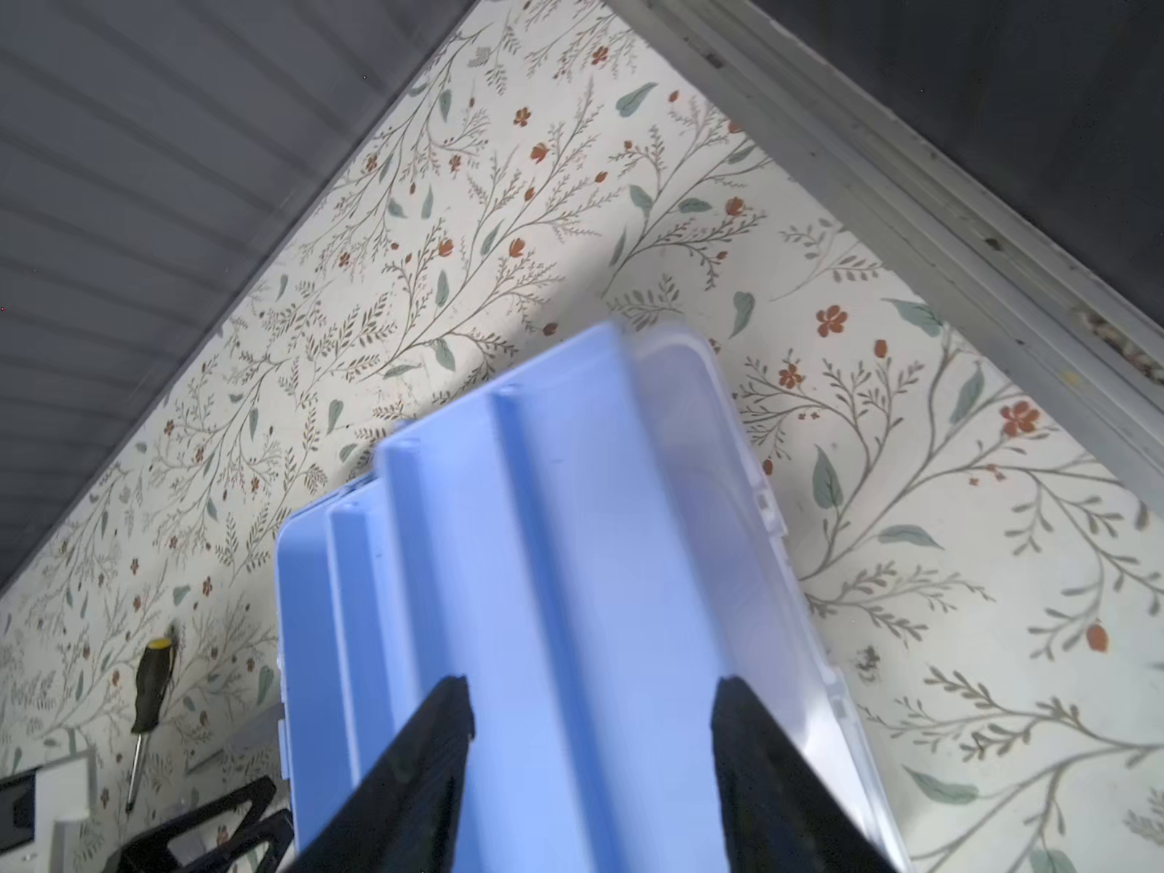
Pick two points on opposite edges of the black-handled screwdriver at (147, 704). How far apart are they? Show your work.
Physical size ≈ 16.6 cm
Opposite edges: (126, 813), (161, 637)
Apparent size = √((161 - 126)² + (813 - 637)²) = 179 px
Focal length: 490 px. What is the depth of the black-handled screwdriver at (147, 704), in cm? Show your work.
Depth = focal length × physical size / apparent size = 490 × 16.6 / 179 = 45.4 cm
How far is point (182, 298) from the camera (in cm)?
55.0
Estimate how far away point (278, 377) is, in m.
0.487
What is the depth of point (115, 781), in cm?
49.4
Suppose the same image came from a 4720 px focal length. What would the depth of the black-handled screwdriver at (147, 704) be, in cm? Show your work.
Depth = focal length × physical size / apparent size = 4720 × 16.6 / 179 = 437.7 cm
